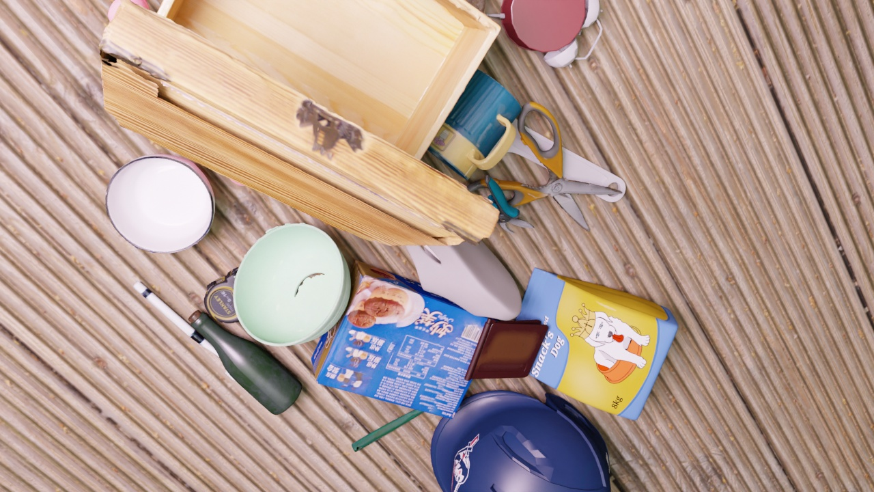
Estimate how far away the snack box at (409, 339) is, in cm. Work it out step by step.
Endpoints: (322, 335), (469, 386)
Physical size ≈ 20.8 cm
Apparent size = sqrt((469 - 322)^2 + (386 - 335)^2) = 156 px
Focal length ≈ 630 px
Distance from the camera = focal length * physical size / apparent size = 630 * 20.8 / 156 = 84.0 cm
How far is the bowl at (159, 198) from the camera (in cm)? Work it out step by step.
Endpoints: (105, 203), (214, 203)
Physical size ≈ 12.8 cm
Apparent size = 214 - 105 = 109 px
Distance from the camera = focal length * physical size / apparent size = 630 * 12.8 / 109 = 74.0 cm
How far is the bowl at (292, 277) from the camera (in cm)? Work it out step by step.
Endpoints: (292, 223), (292, 345)
Physical size ≈ 15.2 cm
Apparent size = 345 - 223 = 122 px
Distance from the camera = focal length * physical size / apparent size = 630 * 15.2 / 122 = 78.5 cm
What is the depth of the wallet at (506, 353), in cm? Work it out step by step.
Endpoints: (465, 379), (547, 326)
Physical size ≈ 13.2 cm
Apparent size = sqrt((547 - 465)^2 + (379 - 326)^2) = 98 px
Distance from the camera = focal length * physical size / apparent size = 630 * 13.2 / 98 = 84.9 cm
